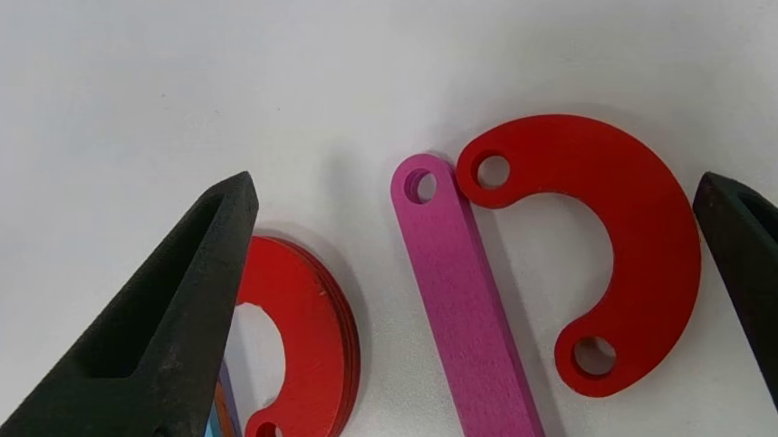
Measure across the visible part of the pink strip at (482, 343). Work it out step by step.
Physical size ≈ 1.9 cm
Endpoints: (440, 357), (512, 334)
Apparent size = √((512 - 440)² + (357 - 334)²) = 76 px
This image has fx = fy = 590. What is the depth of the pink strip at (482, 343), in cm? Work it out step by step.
Depth = focal length · physical size / apparent size = 590 · 1.9 / 76 = 14.8 cm
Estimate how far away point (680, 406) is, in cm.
12.9
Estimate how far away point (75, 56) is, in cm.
22.7
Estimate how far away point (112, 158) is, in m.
0.213
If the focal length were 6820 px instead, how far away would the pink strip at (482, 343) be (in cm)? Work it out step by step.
Depth = focal length · physical size / apparent size = 6820 · 1.9 / 76 = 170.5 cm
